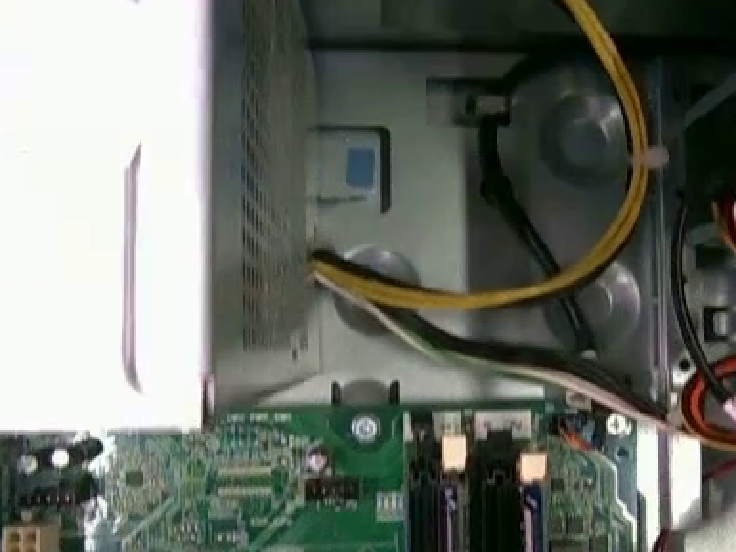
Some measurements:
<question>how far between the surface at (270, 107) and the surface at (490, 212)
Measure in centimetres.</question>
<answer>approx 11.6 cm</answer>
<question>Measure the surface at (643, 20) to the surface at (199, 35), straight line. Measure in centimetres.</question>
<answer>Best guess: 16.3 cm.</answer>
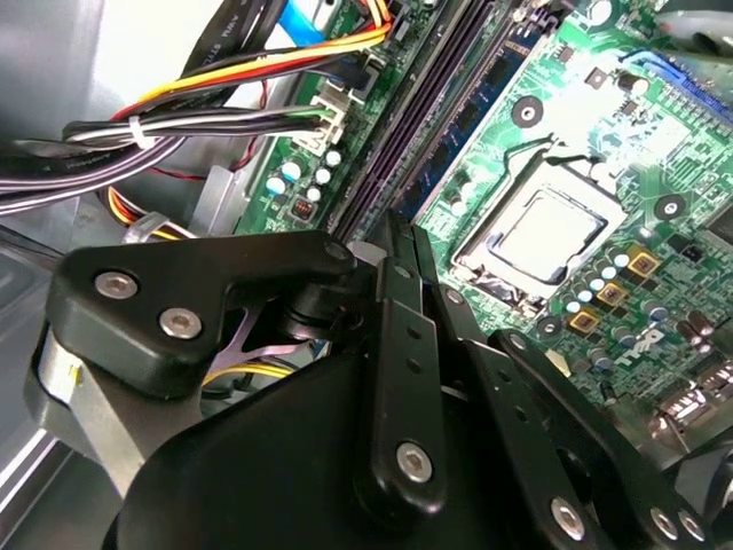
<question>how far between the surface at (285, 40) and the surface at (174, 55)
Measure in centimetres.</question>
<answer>approx 8.0 cm</answer>
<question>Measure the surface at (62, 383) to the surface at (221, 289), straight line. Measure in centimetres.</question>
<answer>Best guess: 3.0 cm.</answer>
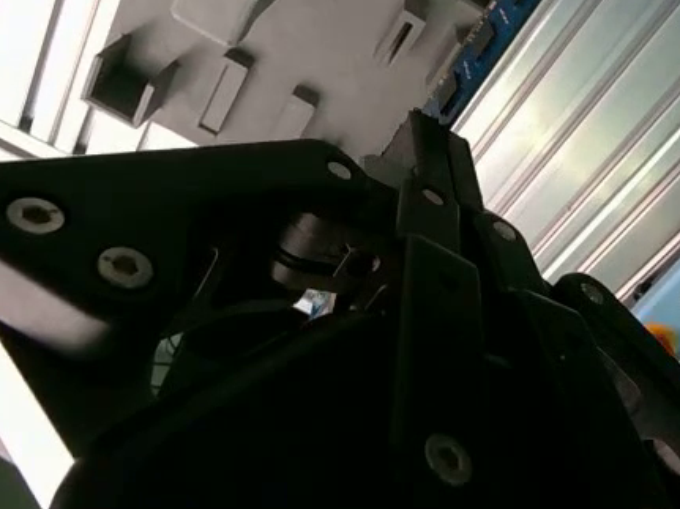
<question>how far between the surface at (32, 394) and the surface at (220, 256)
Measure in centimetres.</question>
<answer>approx 3.7 cm</answer>
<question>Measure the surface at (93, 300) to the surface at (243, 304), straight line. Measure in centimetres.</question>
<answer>Best guess: 3.7 cm.</answer>
